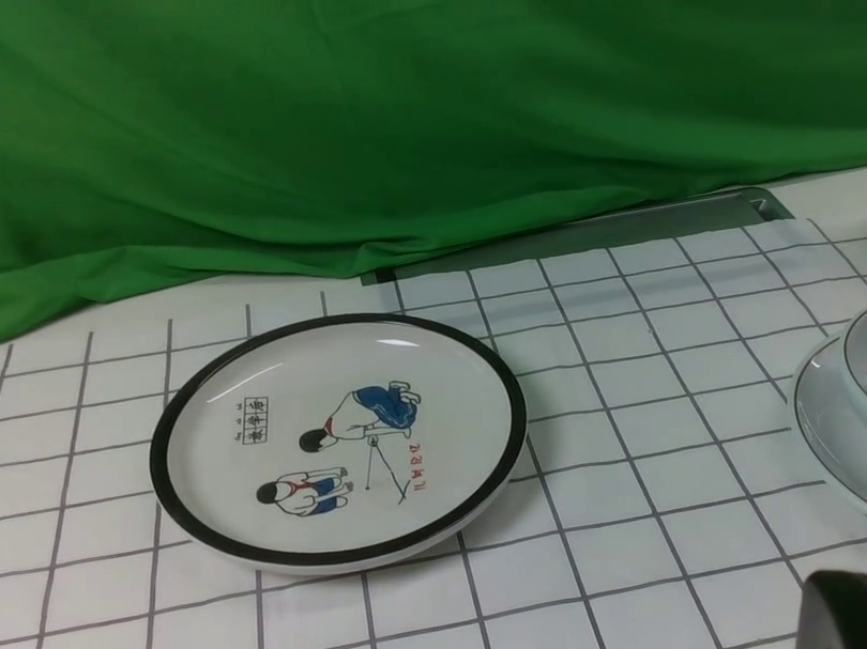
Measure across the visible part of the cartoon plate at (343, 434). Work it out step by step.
Actual size ≈ 18.4 cm
Edge pixels: (151, 473), (524, 416)
Size in the image = √((524 − 151)² + (473 − 416)²) = 377 px
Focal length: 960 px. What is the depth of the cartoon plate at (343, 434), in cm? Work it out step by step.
Depth = focal length × actual size ÷ size in the image = 960 × 18.4 ÷ 377 = 46.9 cm
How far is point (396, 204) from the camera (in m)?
0.64
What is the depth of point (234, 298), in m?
0.62
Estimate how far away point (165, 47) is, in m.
0.56
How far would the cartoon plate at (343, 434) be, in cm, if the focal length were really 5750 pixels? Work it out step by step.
Depth = focal length × actual size ÷ size in the image = 5750 × 18.4 ÷ 377 = 280.6 cm
